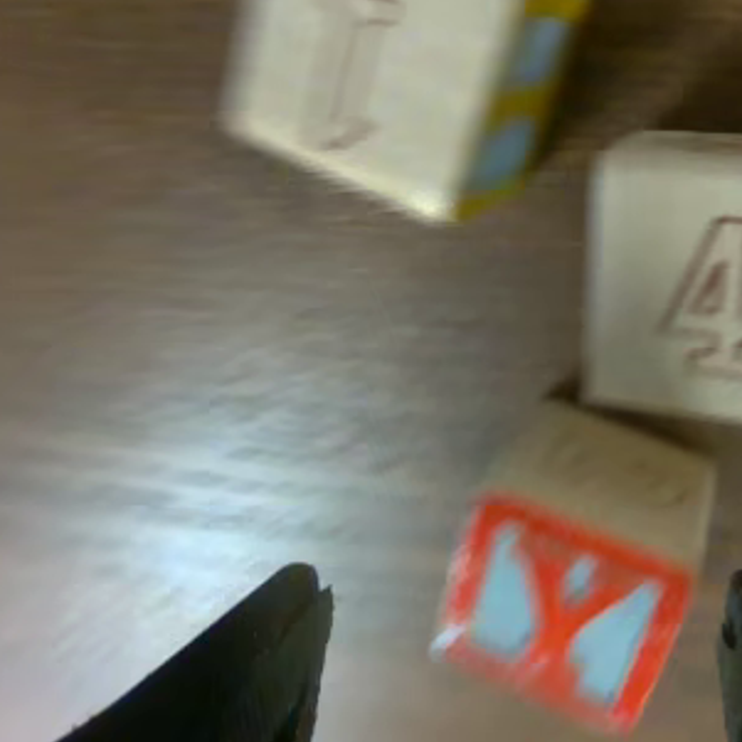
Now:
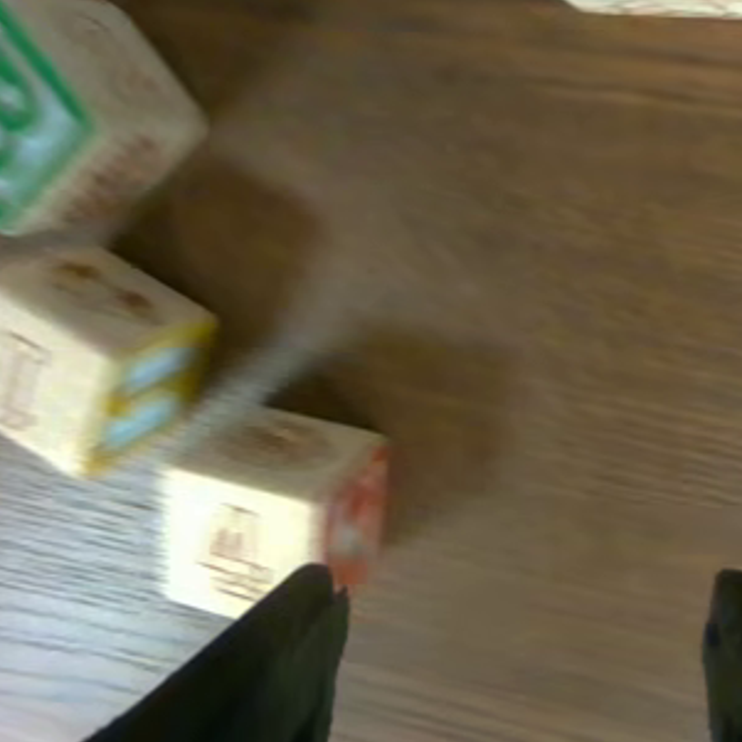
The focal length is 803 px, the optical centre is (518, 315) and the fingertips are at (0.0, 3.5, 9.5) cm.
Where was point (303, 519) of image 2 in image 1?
out of view
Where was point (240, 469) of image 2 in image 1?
[713, 158]
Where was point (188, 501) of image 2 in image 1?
[637, 217]
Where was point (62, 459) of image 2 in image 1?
[424, 194]
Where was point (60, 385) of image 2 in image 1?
[421, 57]
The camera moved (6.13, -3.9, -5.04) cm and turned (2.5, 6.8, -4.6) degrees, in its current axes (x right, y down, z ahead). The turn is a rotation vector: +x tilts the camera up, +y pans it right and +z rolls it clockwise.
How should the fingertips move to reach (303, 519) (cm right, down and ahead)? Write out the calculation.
Match in image 1: out of view, so can't triangulate
Depth by eye ≈ 13.6 cm
Right of the camera = (x − centre x) × depth / focal length = (303 − 518) × 13.6 / 803 = -3.6 cm
Down from the camera = (y − centre y) × depth / focal length = (519 − 315) × 13.6 / 803 = 3.5 cm
From the fingertips = (right, down, depth) − fingertips = (-3.6, 3.5, 13.6) − (0.0, 3.5, 9.5) = (-3.6, 0.0, 4.1) cm
Between the fingers? no
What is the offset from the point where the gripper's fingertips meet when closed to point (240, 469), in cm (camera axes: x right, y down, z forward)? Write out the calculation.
Match in image 1: (713, 158)
Lens distortion: small
Corrected for the turn = (713, 158) rotated by (-2.5, -6.8, 4.6) degrees = (624, 209)
Disparity in x = 624 − 240 = 384 px
Pixels from centre = 624 − 518 = 106 px
Depth = (focal length × move right − pixels from centre × move ahead) / disparity = (803 × 6.13 − 106 × (-5.04)) / 384 = (4922.39 − (-534.24)) / 384 = 5456.63 / 384 = 14.2 cm
Right of the camera = (x − centre x) × depth / focal length = (240 − 518) × 14.2 / 803 = -4.9 cm
Down from the camera = (y − centre y) × depth / focal length = (469 − 315) × 14.2 / 803 = 2.7 cm
From the fingertips = (right, down, depth) − fingertips = (-4.9, 2.7, 14.2) − (0.0, 3.5, 9.5) = (-4.9, -0.8, 4.7) cm
Between the fingers? no
